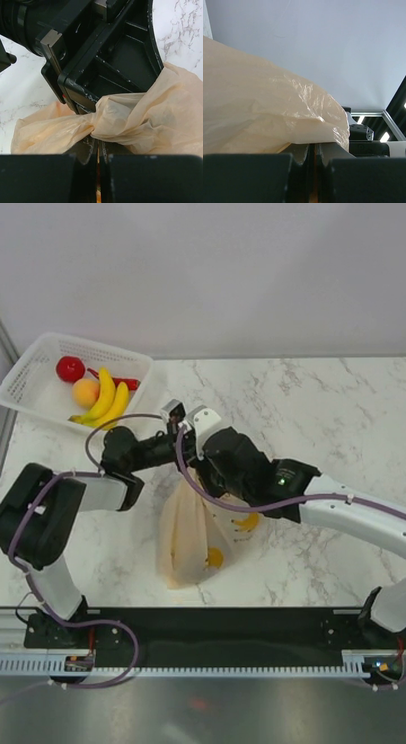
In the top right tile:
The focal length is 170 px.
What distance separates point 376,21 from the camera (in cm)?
67.9

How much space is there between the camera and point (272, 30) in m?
0.664

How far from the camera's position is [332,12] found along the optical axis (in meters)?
0.642

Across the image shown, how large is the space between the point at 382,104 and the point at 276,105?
1041 mm

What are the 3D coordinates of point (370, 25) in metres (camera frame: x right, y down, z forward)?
(0.284, -0.326, 0.688)

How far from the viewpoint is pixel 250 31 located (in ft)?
2.163

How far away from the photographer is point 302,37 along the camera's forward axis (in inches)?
27.28

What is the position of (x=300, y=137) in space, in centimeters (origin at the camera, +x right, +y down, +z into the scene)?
(-0.2, 2.2, 10.0)

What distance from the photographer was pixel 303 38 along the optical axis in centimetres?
69.6

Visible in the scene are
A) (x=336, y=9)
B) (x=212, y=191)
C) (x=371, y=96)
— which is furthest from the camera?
(x=371, y=96)

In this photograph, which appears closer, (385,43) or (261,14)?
(261,14)

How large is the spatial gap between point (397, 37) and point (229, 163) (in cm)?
88.6

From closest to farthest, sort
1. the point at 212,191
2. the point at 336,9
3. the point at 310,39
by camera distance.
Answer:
the point at 212,191 → the point at 336,9 → the point at 310,39

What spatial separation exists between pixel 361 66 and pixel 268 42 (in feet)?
1.506

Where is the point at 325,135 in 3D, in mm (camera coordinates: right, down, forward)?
(13, 21, 100)

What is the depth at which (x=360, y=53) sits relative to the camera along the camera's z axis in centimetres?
77.0

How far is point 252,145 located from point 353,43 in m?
0.734

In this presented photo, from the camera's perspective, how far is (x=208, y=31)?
56.4cm

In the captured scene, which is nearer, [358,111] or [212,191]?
[212,191]

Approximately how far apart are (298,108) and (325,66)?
710 mm

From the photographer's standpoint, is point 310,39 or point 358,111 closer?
point 310,39

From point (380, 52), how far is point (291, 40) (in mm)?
432

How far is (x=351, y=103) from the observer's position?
97.6 centimetres
